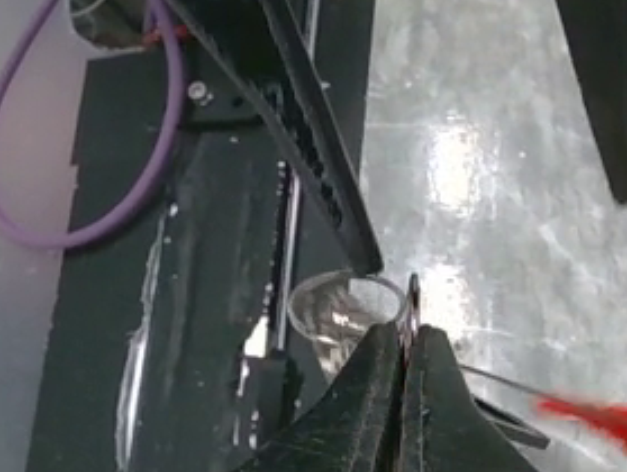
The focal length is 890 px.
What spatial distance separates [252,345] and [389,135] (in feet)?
0.401

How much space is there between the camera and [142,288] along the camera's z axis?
0.456 metres

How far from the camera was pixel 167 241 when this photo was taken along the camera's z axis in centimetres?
46.2

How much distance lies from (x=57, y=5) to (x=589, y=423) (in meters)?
0.388

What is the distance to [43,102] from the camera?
0.523m

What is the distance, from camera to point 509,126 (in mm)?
419

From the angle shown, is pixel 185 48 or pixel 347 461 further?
pixel 185 48

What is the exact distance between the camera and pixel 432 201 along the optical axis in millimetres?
421

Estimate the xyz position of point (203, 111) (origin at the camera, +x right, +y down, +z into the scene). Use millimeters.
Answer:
(-56, -65, 474)

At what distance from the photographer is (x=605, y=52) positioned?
0.134 m

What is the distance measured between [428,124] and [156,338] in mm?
169

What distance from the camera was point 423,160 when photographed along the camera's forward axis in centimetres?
43.0

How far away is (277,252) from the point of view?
442mm

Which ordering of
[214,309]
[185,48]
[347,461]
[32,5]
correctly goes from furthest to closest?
[32,5]
[185,48]
[214,309]
[347,461]

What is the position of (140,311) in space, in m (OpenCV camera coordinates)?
(-0.084, 0.037, 0.453)

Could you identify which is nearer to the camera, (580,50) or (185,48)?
(580,50)

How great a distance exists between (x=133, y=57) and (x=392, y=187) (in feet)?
0.572

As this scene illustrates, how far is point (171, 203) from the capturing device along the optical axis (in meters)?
0.468

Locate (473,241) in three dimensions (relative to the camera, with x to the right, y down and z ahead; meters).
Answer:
(0.074, 0.003, 0.407)

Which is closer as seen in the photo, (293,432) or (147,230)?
(293,432)

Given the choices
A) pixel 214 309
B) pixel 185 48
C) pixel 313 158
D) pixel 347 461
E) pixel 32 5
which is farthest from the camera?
pixel 32 5

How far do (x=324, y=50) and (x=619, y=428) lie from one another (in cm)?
24.7

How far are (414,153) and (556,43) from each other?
0.292ft
